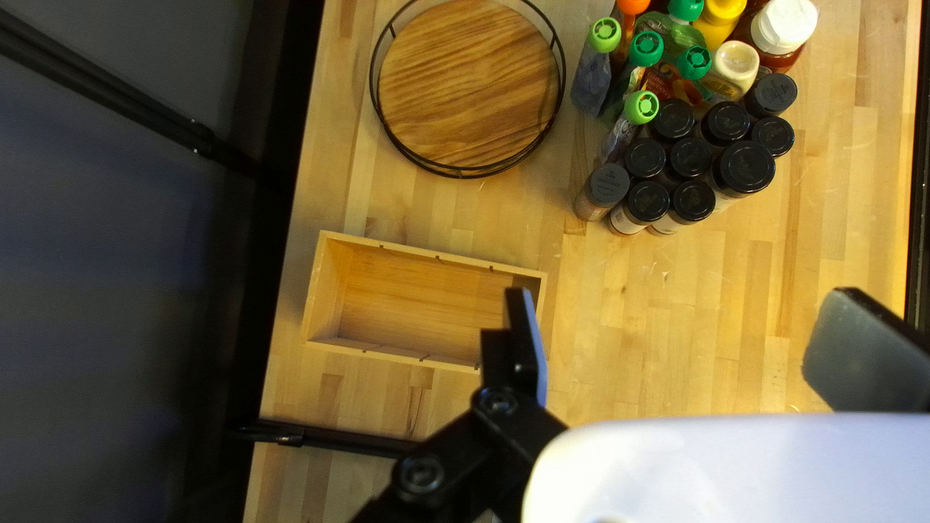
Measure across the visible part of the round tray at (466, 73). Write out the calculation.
Physical size: about 24.8 cm
Edge pixels: (370, 89), (564, 89)
Size in the image = 564 - 370 = 194 px
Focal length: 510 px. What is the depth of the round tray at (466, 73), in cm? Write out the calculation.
Depth = focal length * physical size / size in the image = 510 * 24.8 / 194 = 65.2 cm
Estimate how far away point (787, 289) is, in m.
0.616
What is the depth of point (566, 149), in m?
0.650
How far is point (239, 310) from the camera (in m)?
0.834
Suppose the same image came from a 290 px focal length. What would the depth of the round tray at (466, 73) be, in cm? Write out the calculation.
Depth = focal length * physical size / size in the image = 290 * 24.8 / 194 = 37.1 cm
